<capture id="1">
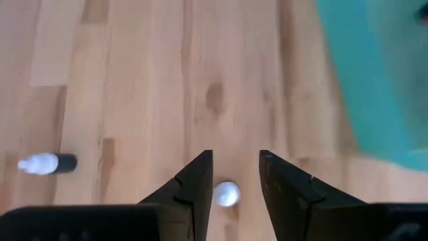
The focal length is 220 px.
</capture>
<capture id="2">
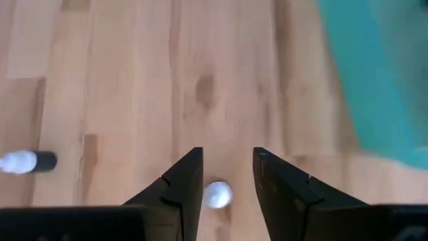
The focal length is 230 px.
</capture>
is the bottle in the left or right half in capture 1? Left.
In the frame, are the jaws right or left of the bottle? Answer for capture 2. Right.
